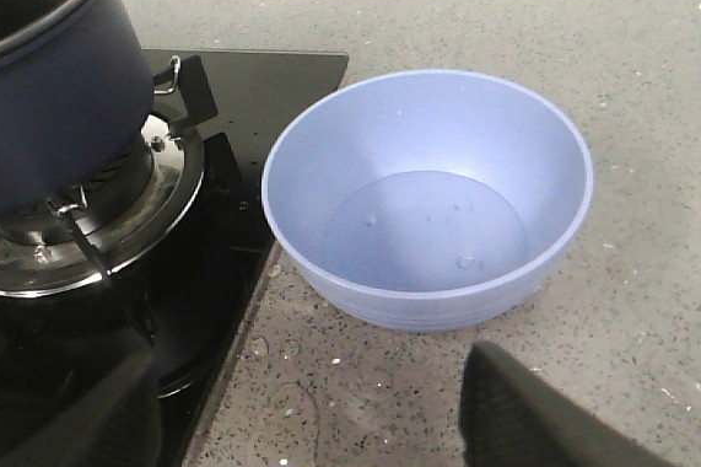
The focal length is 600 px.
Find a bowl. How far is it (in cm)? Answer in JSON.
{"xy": [426, 194], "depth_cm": 34.5}
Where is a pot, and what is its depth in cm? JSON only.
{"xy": [33, 81], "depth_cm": 26.7}
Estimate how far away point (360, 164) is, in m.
0.341
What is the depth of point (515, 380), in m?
0.096
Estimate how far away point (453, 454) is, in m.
0.260
